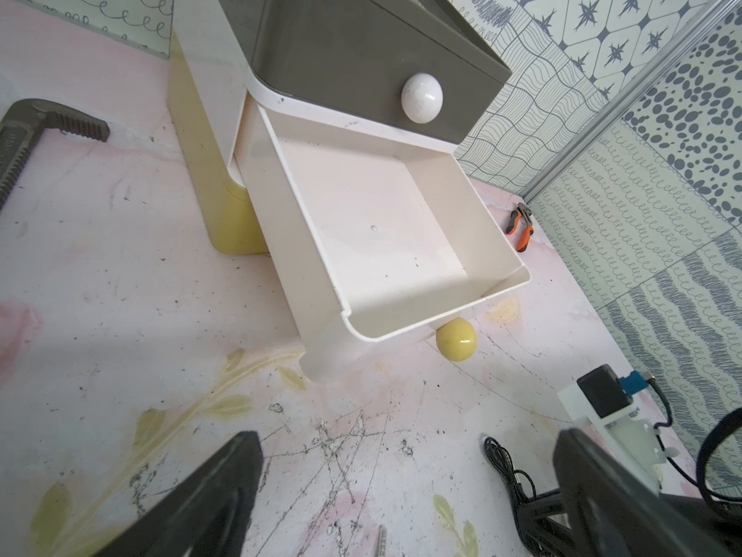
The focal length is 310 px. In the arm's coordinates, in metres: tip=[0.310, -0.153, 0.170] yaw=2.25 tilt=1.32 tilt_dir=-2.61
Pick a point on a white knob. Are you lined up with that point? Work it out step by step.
White knob: pixel (421, 91)
Where the gripper would land if lowered vertically: (277, 534)
Gap right in the image ~ -0.014 m (as if seen from straight overhead; perspective puts the point's pixel right of the landing spot)
Gap up in the image ~ 0.191 m
Image right, in the arm's axes = (cos(yaw), sin(yaw)) = (cos(2.25), sin(2.25)) = (-0.628, 0.778)
Image up, in the arm's axes = (-sin(yaw), cos(yaw)) = (-0.778, -0.628)
Move = gap right * image right + gap up * image up = -0.014 * (-0.628, 0.778) + 0.191 * (-0.778, -0.628) = (-0.140, -0.131) m
Target = tip + move = (0.310, -0.153) + (-0.140, -0.131) = (0.170, -0.284) m
Length of the move = sqrt((-0.140)**2 + (-0.131)**2) = 0.192 m
Lined up (within 0.02 m)? 0.192 >= 0.02, so no
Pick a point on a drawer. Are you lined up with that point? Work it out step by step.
Drawer: pixel (393, 256)
Where the gripper would land if lowered vertically: (277, 534)
Gap right in the image ~ 0.026 m
Gap up in the image ~ 0.169 m
Image right, in the arm's axes = (cos(yaw), sin(yaw)) = (cos(2.25), sin(2.25)) = (-0.628, 0.778)
Image up, in the arm's axes = (-sin(yaw), cos(yaw)) = (-0.778, -0.628)
Move = gap right * image right + gap up * image up = 0.026 * (-0.628, 0.778) + 0.169 * (-0.778, -0.628) = (-0.148, -0.086) m
Target = tip + move = (0.310, -0.153) + (-0.148, -0.086) = (0.162, -0.239) m
Length of the move = sqrt((-0.148)**2 + (-0.086)**2) = 0.171 m
Lined up (within 0.02 m)? 0.171 >= 0.02, so no
